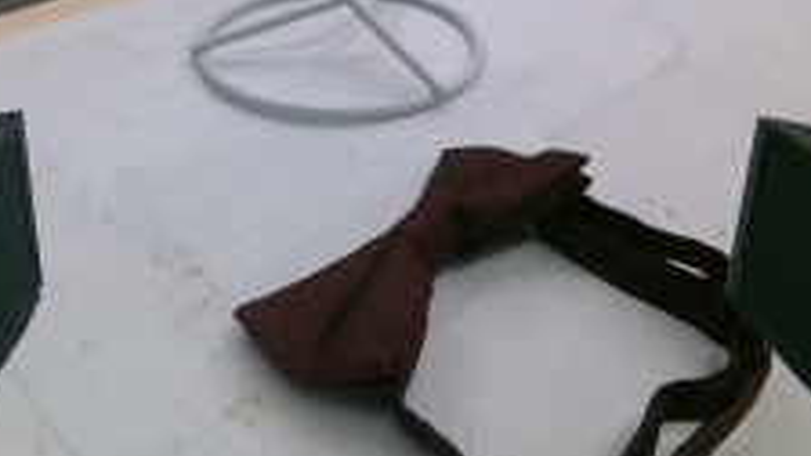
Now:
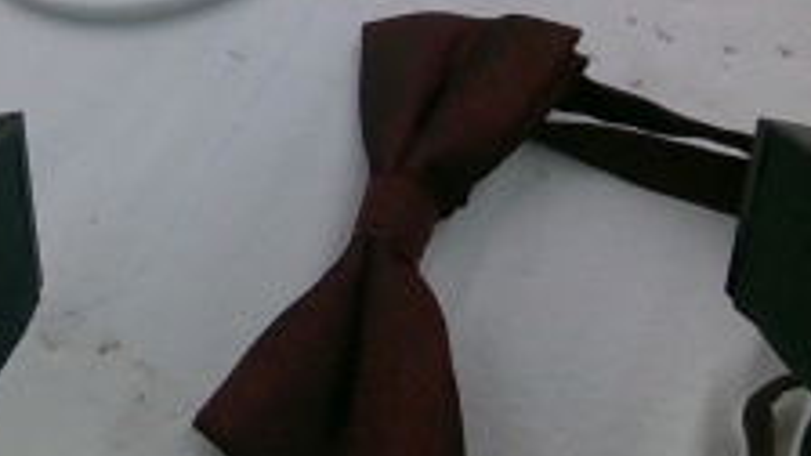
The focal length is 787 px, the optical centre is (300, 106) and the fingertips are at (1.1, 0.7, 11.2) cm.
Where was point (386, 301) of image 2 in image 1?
[397, 261]
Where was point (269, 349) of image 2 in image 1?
[305, 282]
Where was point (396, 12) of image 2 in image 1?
[469, 144]
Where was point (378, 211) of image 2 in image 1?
[411, 219]
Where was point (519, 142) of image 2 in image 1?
[530, 230]
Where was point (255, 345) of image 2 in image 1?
[295, 281]
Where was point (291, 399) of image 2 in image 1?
[307, 309]
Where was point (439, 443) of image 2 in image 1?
[398, 347]
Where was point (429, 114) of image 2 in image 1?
[467, 181]
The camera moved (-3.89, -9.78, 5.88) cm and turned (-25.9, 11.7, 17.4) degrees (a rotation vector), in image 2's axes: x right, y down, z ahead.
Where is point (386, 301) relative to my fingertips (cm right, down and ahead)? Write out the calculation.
In image 1: (397, 261)
Lens distortion: small
With the camera's turn undone = (397, 261) rotated by (25.9, -11.7, -17.4) degrees = (223, -109)
Parallax in y = -109 − 301 = -410 px
Pixels from centre = -109 − 106 = -215 px
Depth = (focal length × move down − pixels from centre × move ahead) / parallax = (787 × (-9.78) − (-215) × 5.88) / (-410) = (-7696.86 − (-1264.2)) / (-410) = -6432.66 / (-410) = 15.7 cm
Right of the camera = (x − centre x) × depth / focal length = (386 − 300) × 15.7 / 787 = 1.7 cm
Down from the camera = (y − centre y) × depth / focal length = (301 − 106) × 15.7 / 787 = 3.9 cm
From the fingertips = (right, down, depth) − fingertips = (1.7, 3.9, 15.7) − (1.1, 0.7, 11.2) = (0.6, 3.2, 4.5) cm
Between the fingers? no
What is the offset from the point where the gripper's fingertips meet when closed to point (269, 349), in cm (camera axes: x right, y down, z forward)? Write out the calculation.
In image 1: (305, 282)
Lens distortion: small
With the camera's turn undone = (305, 282) rotated by (25.9, -11.7, -17.4) degrees = (140, -60)
Parallax in y = -60 − 349 = -409 px
Pixels from centre = -60 − 106 = -166 px
Depth = (focal length × move down − pixels from centre × move ahead) / parallax = (787 × (-9.78) − (-166) × 5.88) / (-409) = (-7696.86 − (-976.08)) / (-409) = -6720.78 / (-409) = 16.4 cm
Right of the camera = (x − centre x) × depth / focal length = (269 − 300) × 16.4 / 787 = -0.6 cm
Down from the camera = (y − centre y) × depth / focal length = (349 − 106) × 16.4 / 787 = 5.1 cm
From the fingertips = (right, down, depth) − fingertips = (-0.6, 5.1, 16.4) − (1.1, 0.7, 11.2) = (-1.7, 4.4, 5.2) cm
Between the fingers? no
